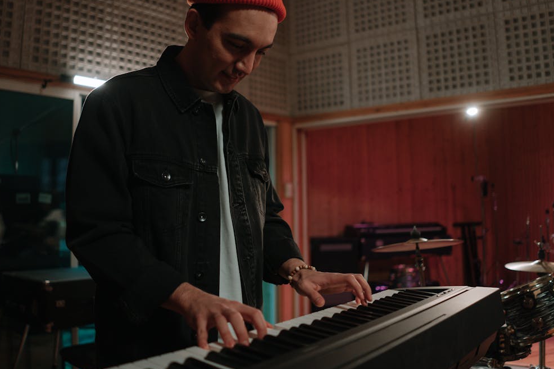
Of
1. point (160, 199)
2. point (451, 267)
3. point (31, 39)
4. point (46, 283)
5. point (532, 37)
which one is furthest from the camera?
point (451, 267)

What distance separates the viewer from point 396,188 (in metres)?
7.32

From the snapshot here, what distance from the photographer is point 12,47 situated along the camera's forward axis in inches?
121

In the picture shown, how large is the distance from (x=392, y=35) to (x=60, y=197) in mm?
3060

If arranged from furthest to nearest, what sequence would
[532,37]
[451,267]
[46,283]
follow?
[451,267]
[532,37]
[46,283]

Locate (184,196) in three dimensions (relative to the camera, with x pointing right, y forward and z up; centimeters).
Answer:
(-23, 119, -3)

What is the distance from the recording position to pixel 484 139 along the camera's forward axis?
21.8ft

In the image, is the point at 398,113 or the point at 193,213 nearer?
the point at 193,213

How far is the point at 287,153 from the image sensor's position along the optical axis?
4814 millimetres

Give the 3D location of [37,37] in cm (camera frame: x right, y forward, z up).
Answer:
(-160, 317, 98)

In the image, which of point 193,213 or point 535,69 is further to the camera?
point 535,69

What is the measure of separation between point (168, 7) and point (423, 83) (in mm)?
2234

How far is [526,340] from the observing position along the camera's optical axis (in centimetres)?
291

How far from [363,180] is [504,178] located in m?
1.94

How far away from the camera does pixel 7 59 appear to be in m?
3.04

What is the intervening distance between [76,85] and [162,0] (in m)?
1.06

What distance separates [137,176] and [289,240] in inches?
21.2

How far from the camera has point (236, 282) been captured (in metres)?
1.27

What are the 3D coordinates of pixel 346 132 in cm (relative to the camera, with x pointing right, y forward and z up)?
(105, 731, 79)

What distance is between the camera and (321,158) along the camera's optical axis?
7.34 meters

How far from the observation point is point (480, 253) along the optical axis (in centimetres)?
654

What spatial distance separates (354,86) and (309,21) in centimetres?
87

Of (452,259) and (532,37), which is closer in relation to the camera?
(532,37)
